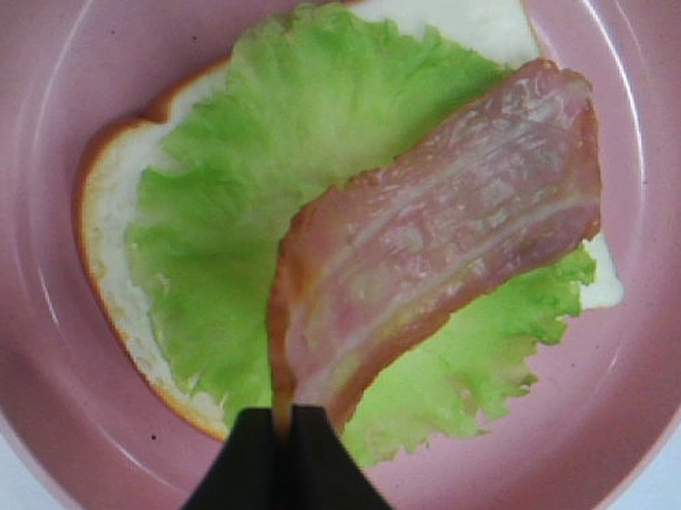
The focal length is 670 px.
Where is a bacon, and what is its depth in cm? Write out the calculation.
Position in the image: (492, 196)
Endpoints: (370, 171), (469, 301)
Apparent size = sqrt((469 - 370)^2 + (301 - 171)^2) = 163 px
Real size: about 3.6 cm
Distance from the camera = focal length * real size / apparent size = 670 * 3.6 / 163 = 14.8 cm
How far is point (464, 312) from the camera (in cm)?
17.8
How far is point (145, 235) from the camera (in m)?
0.16
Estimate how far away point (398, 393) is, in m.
0.18
